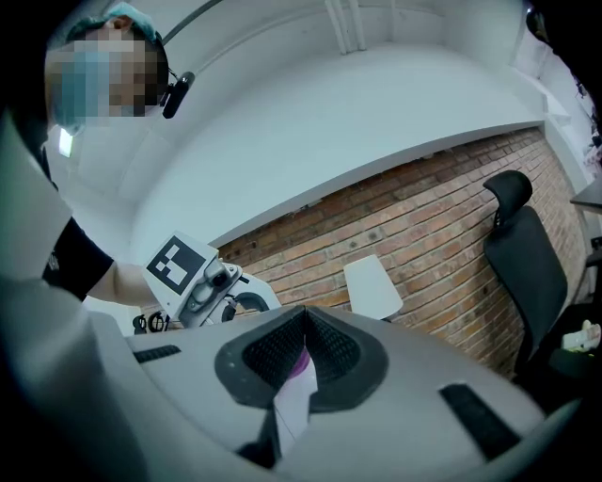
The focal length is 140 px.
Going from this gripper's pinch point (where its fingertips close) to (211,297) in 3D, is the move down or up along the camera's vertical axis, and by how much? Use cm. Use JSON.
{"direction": "down", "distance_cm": 2.0}

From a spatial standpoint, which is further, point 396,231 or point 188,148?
point 188,148

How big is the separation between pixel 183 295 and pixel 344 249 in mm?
526

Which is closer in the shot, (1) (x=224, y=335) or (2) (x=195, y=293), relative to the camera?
(1) (x=224, y=335)

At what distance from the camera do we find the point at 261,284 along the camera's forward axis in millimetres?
183

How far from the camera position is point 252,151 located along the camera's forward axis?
681mm

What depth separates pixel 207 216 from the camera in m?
0.687

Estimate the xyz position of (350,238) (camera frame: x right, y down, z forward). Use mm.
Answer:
(186, 10, 557)

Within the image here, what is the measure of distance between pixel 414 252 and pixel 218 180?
1.034 m

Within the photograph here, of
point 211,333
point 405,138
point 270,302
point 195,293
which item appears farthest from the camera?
point 405,138

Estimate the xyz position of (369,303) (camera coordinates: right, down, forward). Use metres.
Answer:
(0.179, 0.186, 0.350)

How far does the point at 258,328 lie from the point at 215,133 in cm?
146.6

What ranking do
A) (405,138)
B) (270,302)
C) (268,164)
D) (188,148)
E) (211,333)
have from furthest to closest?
(188,148) → (268,164) → (405,138) → (270,302) → (211,333)

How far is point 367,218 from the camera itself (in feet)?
1.807

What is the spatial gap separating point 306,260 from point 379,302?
0.336 m

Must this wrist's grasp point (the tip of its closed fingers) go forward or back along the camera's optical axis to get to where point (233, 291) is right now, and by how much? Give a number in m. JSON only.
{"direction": "forward", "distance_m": 0.058}

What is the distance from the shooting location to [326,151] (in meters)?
0.520

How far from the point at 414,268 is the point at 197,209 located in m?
1.151

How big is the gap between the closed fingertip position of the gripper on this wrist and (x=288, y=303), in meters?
0.539

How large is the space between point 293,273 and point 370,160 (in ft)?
1.789

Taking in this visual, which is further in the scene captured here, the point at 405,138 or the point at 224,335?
the point at 405,138

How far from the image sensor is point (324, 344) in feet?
0.238

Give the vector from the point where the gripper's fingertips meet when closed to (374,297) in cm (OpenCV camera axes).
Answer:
(20.0, 11.6, 24.1)

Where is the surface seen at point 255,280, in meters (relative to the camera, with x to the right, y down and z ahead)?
(-0.067, 0.060, 0.184)

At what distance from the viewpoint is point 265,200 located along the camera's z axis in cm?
56.4

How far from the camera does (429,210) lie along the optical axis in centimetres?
46.8

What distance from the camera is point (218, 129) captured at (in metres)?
0.940
